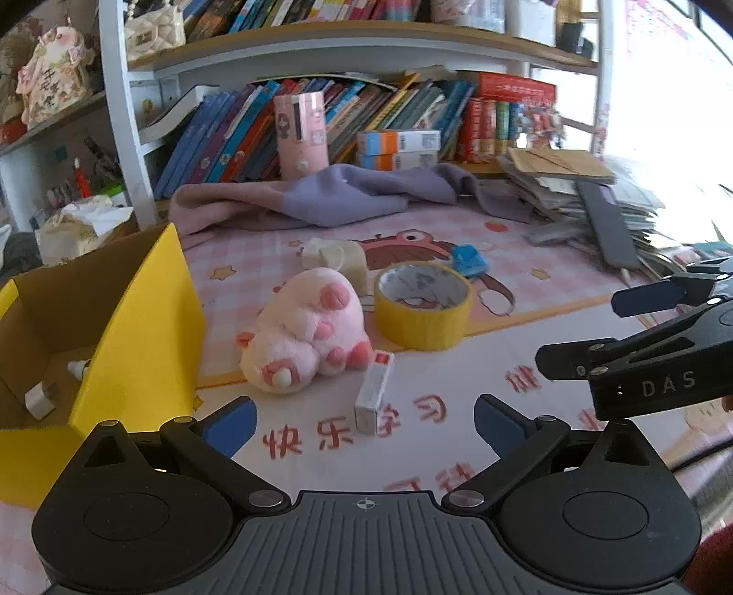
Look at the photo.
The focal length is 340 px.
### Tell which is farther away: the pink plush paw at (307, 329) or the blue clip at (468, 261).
the blue clip

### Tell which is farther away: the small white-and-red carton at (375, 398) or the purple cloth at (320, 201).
the purple cloth

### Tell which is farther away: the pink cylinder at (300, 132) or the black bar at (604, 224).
the pink cylinder

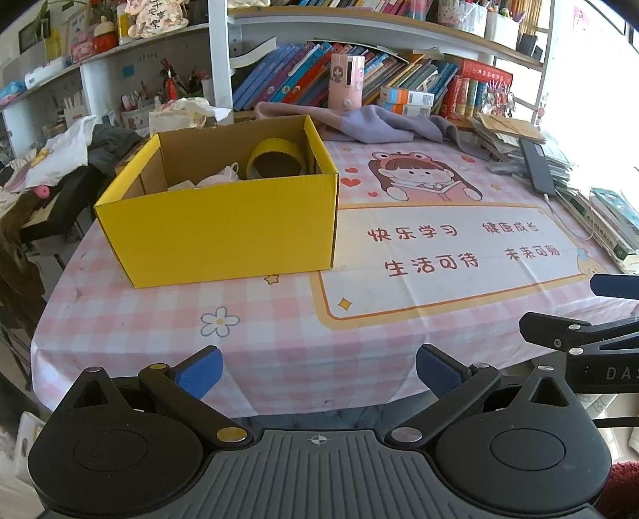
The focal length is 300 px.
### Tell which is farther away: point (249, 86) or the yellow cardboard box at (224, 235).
point (249, 86)

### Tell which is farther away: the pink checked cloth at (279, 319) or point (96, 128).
point (96, 128)

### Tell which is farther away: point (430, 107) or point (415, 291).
point (430, 107)

